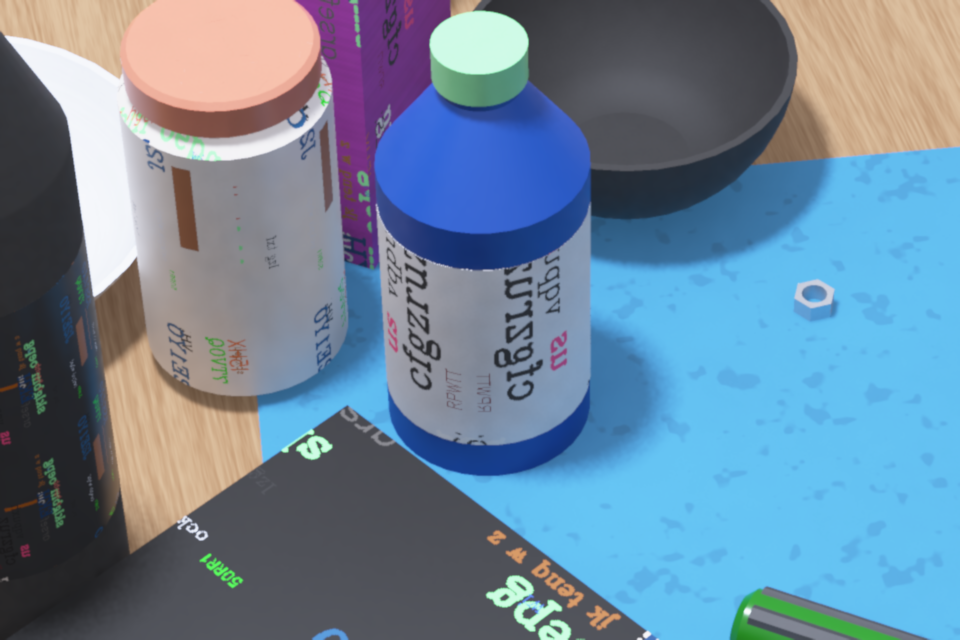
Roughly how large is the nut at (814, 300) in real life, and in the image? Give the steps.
Actual size ≈ 1.3 cm
Endpoints: (795, 296), (832, 304)
Size in pixels = √((832 - 795)² + (304 - 296)²) = 38 px
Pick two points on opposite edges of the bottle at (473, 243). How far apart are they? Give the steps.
Actual size ≈ 6.7 cm
Endpoints: (379, 246), (590, 241)
Size in pixels = √((590 - 379)² + (246 - 241)²) = 211 px
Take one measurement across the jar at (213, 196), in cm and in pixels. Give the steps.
Actual size ≈ 6.8 cm
Endpoints: (130, 203), (338, 188)
Size in pixels = √((338 - 130)² + (203 - 188)²) = 209 px
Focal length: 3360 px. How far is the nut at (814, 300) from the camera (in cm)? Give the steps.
Distance = focal length · actual size / size in pixels = 3360 · 1.3 / 38 = 114.9 cm
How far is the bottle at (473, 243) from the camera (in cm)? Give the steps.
Distance = focal length · actual size / size in pixels = 3360 · 6.7 / 211 = 106.7 cm
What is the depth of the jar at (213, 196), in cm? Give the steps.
Distance = focal length · actual size / size in pixels = 3360 · 6.8 / 209 = 109.3 cm
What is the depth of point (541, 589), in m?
1.048
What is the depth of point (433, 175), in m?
1.038
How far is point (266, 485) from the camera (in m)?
1.082
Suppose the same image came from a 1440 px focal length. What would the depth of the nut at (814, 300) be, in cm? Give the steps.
Distance = focal length · actual size / size in pixels = 1440 · 1.3 / 38 = 49.3 cm
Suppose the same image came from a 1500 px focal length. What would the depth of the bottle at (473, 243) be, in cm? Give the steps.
Distance = focal length · actual size / size in pixels = 1500 · 6.7 / 211 = 47.6 cm
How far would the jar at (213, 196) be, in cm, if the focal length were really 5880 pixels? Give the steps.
Distance = focal length · actual size / size in pixels = 5880 · 6.8 / 209 = 191.3 cm
